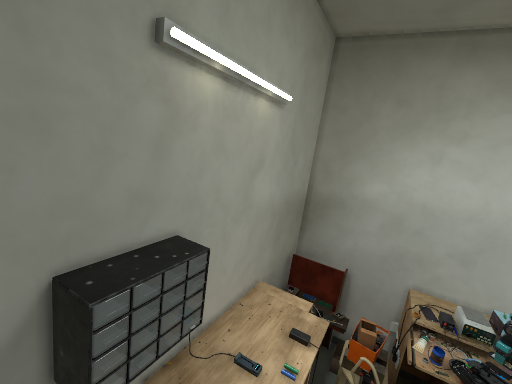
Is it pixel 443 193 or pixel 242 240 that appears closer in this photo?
pixel 242 240

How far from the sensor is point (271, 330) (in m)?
1.320

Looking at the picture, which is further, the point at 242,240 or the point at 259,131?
the point at 242,240

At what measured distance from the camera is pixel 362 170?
206.5cm

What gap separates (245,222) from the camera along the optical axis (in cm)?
140.8

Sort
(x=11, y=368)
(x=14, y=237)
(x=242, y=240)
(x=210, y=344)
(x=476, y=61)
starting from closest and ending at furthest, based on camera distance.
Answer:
1. (x=14, y=237)
2. (x=11, y=368)
3. (x=210, y=344)
4. (x=242, y=240)
5. (x=476, y=61)

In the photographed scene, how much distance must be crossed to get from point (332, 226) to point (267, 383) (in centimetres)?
143.5

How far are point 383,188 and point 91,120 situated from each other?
6.495 feet

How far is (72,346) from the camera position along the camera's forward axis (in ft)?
1.950

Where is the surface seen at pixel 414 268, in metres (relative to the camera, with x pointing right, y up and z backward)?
(1.219, -0.589, -1.960)

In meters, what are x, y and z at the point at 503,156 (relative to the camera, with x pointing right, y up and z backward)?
(1.600, 0.229, -1.647)

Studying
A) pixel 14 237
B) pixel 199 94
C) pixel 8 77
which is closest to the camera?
pixel 8 77

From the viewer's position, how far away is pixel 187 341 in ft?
3.841

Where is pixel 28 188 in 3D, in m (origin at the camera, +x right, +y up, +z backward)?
(-0.475, 0.007, -0.532)

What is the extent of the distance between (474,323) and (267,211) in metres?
1.373

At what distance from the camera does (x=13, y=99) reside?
0.482 m

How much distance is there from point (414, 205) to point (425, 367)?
1049 millimetres

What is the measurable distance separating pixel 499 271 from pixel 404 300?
64.1 centimetres

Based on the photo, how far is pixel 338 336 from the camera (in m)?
2.312

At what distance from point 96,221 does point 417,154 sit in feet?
6.681

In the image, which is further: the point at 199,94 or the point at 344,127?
the point at 344,127

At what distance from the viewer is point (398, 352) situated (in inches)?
67.17

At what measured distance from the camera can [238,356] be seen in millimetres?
1106
